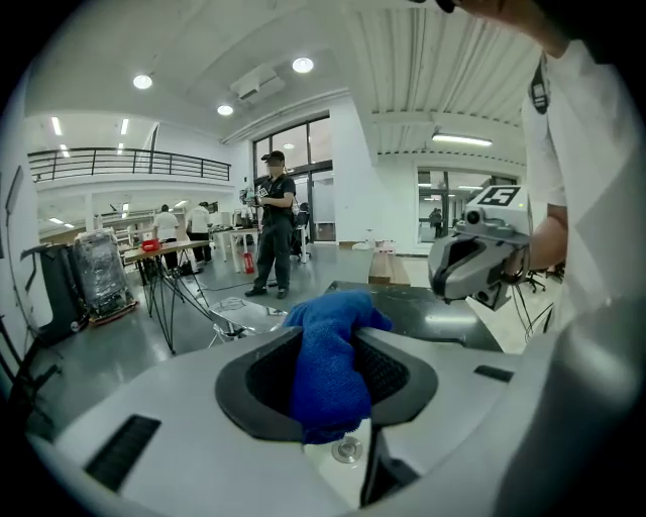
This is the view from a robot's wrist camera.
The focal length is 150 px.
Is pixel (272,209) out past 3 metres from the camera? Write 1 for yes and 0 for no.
0
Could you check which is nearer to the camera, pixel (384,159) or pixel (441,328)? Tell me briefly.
Pixel (441,328).
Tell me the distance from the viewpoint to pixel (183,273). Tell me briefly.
Approximately 2.33 metres.
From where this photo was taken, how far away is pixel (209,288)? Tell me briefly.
The depth is 1.85 metres.
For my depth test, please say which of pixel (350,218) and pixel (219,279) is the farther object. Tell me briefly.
The more distant is pixel (350,218).
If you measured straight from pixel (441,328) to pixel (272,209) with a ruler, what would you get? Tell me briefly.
Just about 1.57 metres.
